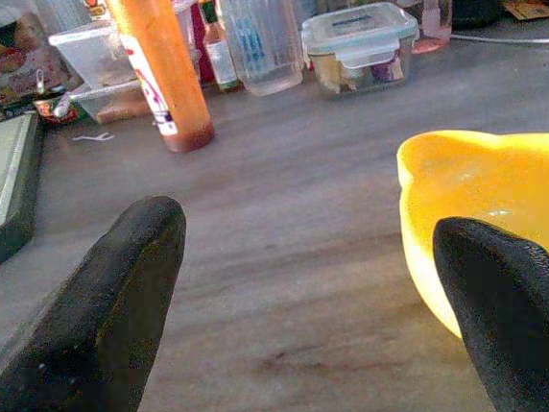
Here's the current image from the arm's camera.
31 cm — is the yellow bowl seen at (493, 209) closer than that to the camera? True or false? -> True
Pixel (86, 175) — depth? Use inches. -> It's 15.4 in away.
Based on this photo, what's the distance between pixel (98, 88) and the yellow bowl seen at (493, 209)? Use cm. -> roughly 47.8 cm
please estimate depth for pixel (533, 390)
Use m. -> I'd estimate 0.065 m.
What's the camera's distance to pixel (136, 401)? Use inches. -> It's about 3.0 in away.
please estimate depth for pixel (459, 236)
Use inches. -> Pixel (459, 236) sits about 3.5 in away.
